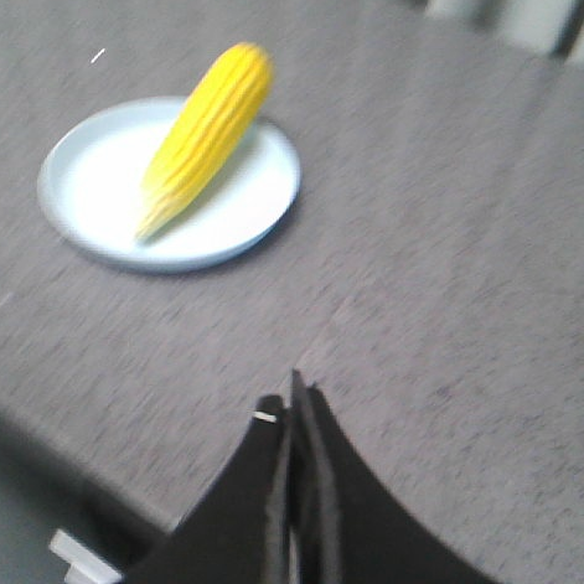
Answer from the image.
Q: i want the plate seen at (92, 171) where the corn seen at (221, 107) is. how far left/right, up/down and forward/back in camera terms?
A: Right 10.2 centimetres / up 4.5 centimetres / back 2.0 centimetres.
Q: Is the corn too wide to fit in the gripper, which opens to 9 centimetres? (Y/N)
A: N.
